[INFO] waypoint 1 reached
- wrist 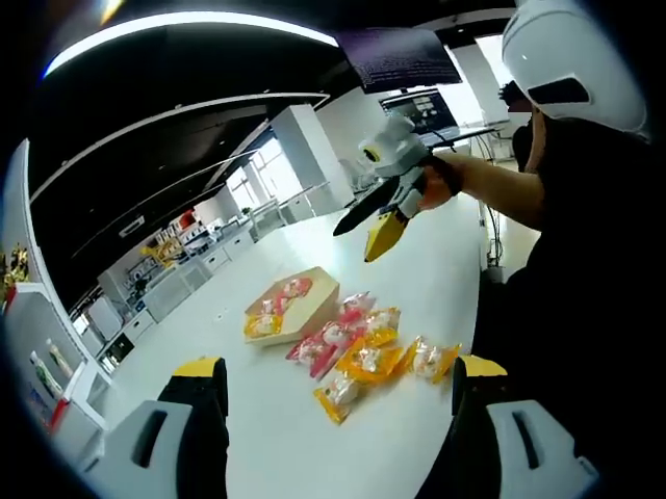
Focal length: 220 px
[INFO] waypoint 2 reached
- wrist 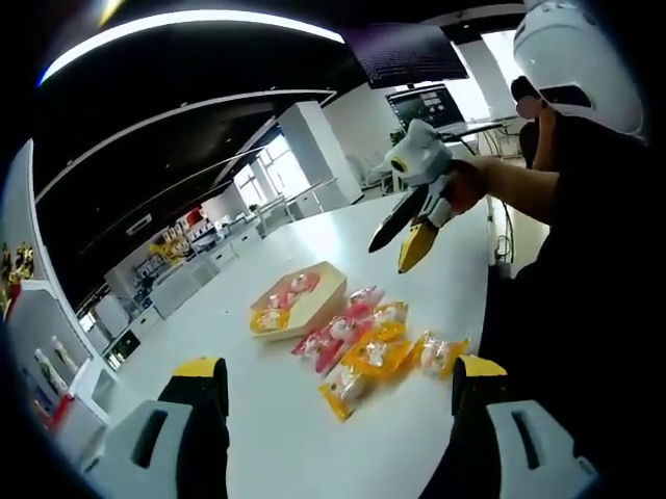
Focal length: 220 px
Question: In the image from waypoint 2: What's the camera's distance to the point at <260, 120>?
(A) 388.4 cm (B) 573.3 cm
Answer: A

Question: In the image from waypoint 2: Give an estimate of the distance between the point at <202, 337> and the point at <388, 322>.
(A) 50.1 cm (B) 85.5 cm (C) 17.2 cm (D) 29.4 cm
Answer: A

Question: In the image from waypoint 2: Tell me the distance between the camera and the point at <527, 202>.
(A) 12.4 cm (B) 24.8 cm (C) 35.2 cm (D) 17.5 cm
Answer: B

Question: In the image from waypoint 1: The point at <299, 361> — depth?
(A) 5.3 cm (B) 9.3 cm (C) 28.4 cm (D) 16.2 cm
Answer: C

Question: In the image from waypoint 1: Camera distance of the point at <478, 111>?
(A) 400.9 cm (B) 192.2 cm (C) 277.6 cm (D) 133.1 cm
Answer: C

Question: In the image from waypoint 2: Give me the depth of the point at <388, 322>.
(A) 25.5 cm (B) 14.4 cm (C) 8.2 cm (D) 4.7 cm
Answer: A

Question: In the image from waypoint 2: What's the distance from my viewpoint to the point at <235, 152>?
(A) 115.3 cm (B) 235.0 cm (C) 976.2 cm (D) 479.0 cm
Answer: D

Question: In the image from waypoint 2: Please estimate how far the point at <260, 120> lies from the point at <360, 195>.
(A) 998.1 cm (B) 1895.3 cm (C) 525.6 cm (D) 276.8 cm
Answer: D

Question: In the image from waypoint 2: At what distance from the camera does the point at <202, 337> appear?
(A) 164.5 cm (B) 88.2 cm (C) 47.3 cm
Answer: C

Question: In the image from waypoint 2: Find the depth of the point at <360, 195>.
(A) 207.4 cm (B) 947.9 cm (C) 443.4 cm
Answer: C

